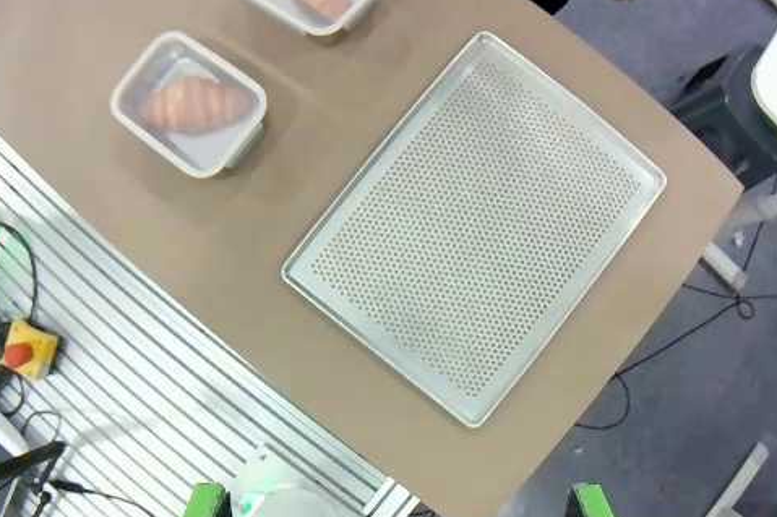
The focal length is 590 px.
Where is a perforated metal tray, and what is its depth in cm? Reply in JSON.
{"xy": [474, 227], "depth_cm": 69.5}
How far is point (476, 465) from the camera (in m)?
0.71
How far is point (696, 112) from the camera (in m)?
1.24
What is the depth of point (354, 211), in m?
0.70
